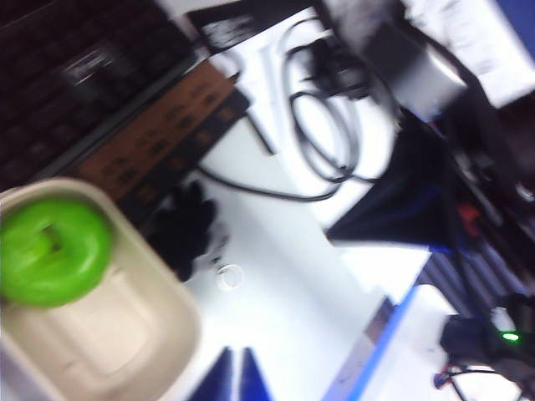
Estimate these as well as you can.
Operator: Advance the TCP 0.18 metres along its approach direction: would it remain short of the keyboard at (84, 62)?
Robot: Yes.
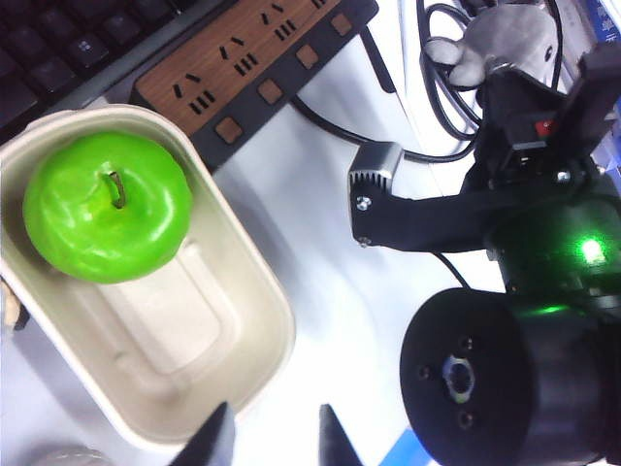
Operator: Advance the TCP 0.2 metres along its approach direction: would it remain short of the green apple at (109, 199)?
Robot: No.
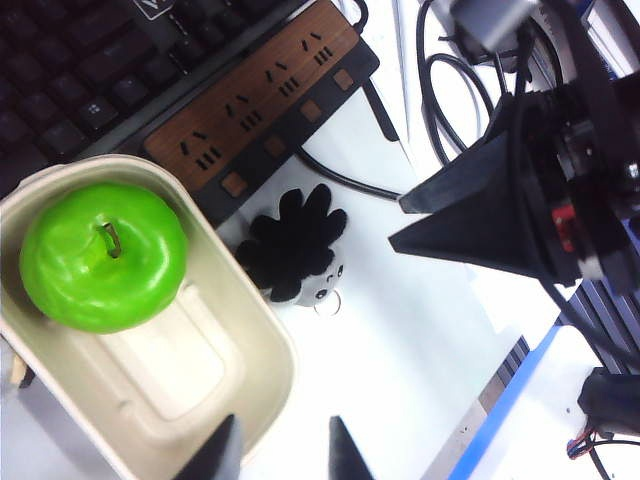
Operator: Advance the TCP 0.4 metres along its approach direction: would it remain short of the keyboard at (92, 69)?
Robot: No.
